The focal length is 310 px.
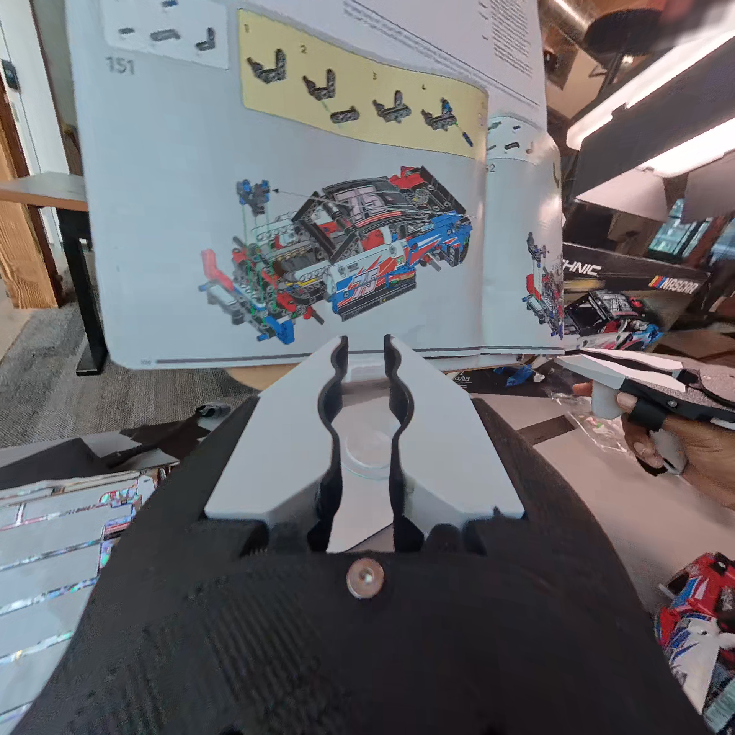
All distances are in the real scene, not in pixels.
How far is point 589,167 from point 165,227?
1.588 ft

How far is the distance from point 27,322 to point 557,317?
2.398 m

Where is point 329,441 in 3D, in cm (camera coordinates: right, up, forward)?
(-1.0, -1.9, 8.0)

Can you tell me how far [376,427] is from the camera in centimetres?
40.5

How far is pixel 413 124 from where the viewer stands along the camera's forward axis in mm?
209

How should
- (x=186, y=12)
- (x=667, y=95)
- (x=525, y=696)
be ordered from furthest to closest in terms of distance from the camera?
1. (x=667, y=95)
2. (x=186, y=12)
3. (x=525, y=696)

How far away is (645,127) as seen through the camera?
0.330 meters

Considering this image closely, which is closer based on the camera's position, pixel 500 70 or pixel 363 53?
pixel 363 53

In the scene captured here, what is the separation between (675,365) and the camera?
297mm

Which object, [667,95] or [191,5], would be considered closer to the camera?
[191,5]

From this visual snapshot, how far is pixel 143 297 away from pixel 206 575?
0.537 ft

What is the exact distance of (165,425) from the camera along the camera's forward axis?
13.70 inches

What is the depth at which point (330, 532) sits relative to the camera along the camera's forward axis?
0.273 meters

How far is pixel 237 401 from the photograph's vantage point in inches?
56.67

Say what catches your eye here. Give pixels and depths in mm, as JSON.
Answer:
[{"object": "instruction booklet", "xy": [278, 238], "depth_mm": 187}, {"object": "shiny sticker sheet", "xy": [59, 537], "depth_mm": 212}]

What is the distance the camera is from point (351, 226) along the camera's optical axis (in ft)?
0.678

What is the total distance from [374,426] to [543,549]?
0.353 m

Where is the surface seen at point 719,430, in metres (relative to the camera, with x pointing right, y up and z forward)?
(0.289, -0.051, 0.253)
